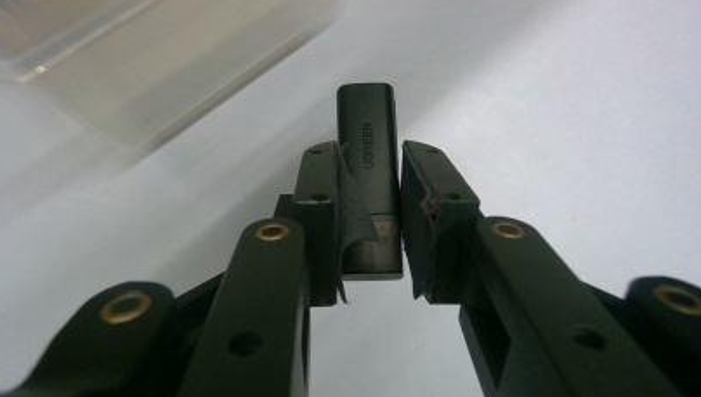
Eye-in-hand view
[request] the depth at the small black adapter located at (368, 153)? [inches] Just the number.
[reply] 4.2
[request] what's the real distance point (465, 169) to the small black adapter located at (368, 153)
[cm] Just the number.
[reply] 8.9
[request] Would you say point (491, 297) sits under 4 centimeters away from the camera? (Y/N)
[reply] N.
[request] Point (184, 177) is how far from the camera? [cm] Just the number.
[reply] 16.9
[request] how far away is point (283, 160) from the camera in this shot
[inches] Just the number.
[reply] 6.9
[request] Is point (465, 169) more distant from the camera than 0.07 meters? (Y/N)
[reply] Y.
